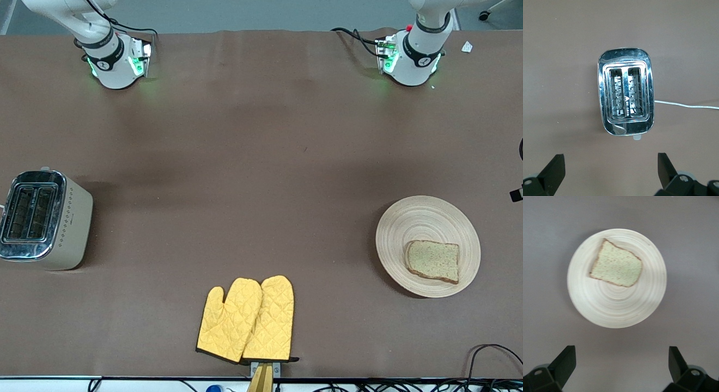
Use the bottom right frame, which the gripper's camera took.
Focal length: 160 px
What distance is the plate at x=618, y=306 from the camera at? approximately 52.2 centimeters
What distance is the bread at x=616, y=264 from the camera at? approximately 47.0 centimeters
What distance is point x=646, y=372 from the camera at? approximately 62.7 centimeters
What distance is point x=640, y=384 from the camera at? approximately 63.7 centimeters
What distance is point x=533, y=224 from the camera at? approximately 43.7 centimeters
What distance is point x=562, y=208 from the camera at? approximately 44.1 centimeters
